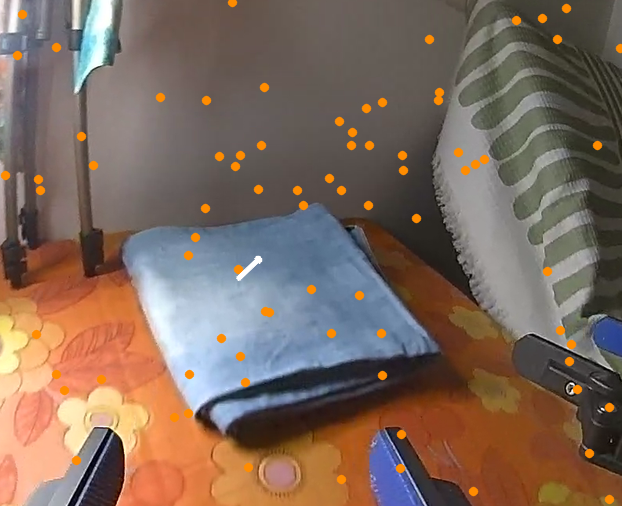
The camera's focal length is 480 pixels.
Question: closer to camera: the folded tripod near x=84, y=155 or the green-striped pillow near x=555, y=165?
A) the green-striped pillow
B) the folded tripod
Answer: B) the folded tripod

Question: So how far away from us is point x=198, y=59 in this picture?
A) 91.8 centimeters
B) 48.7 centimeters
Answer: B) 48.7 centimeters

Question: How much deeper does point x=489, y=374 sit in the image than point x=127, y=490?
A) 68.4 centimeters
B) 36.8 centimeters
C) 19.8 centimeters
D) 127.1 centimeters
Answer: C) 19.8 centimeters

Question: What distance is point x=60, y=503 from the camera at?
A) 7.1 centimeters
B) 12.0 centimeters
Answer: A) 7.1 centimeters

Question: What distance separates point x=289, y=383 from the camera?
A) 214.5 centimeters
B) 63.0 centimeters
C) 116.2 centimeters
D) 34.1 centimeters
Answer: D) 34.1 centimeters

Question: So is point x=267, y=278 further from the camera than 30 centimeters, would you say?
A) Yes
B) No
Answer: A) Yes

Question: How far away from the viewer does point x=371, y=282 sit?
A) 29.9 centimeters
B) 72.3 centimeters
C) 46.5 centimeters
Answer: C) 46.5 centimeters

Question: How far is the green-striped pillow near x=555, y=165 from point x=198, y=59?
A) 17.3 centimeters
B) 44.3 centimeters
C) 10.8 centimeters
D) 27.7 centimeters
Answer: B) 44.3 centimeters

